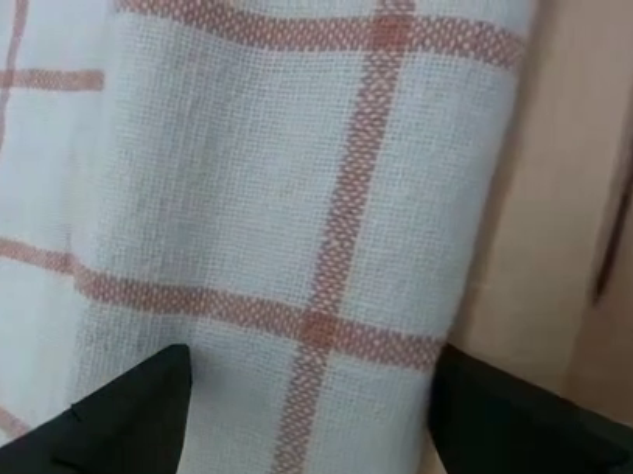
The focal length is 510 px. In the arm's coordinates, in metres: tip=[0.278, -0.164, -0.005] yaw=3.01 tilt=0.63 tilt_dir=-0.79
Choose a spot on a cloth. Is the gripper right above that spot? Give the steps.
Cloth: at (196, 165)
Going straight down, the gripper lands at: (312, 372)
Error right in the picture ≈ -0.021 m
Error up in the picture ≈ 0.045 m
Picture right, in the arm's axes = (cos(yaw), sin(yaw)) = (cos(3.01), sin(3.01)) = (-0.991, 0.131)
Picture up, in the arm's axes = (-sin(yaw), cos(yaw)) = (-0.131, -0.991)
Move = error right * picture right + error up * picture up = -0.021 * (-0.991, 0.131) + 0.045 * (-0.131, -0.991) = (0.015, -0.047) m
Goal = tip + move = (0.278, -0.164) + (0.015, -0.047) = (0.293, -0.211) m
Length of the move = sqrt(0.015^2 + (-0.047)^2) = 0.049 m
Lined up (within 0.02 m)? 0.049 >= 0.02, so no
